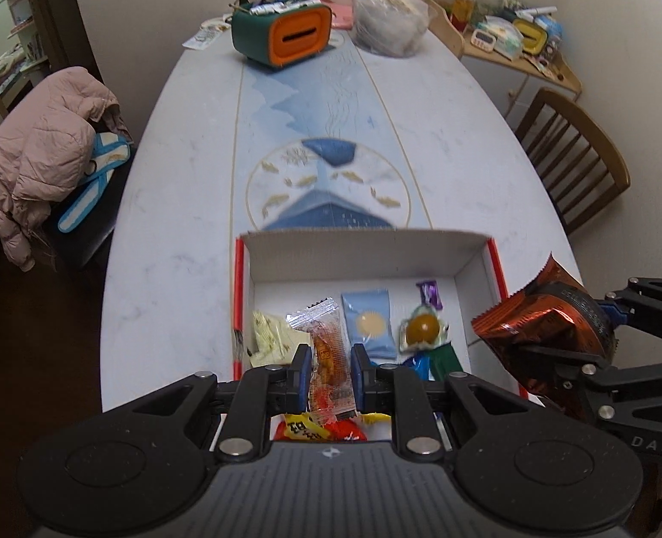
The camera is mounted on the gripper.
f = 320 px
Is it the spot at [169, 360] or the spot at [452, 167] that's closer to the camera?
Looking at the spot at [169, 360] and the spot at [452, 167], what sits nearer the lens is the spot at [169, 360].
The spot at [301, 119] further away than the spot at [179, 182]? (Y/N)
Y
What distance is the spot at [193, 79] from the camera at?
From the look of it, the spot at [193, 79] is 59.2 centimeters from the camera.
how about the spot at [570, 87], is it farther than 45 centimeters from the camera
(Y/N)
Y
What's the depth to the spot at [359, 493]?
The spot at [359, 493] is at a depth of 4.7 centimeters.
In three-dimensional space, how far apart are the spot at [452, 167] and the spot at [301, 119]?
The distance separating the spot at [452, 167] and the spot at [301, 119] is roughly 29.0 centimeters.
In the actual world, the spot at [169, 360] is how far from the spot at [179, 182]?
The spot at [169, 360] and the spot at [179, 182] sit about 27.9 centimeters from each other.
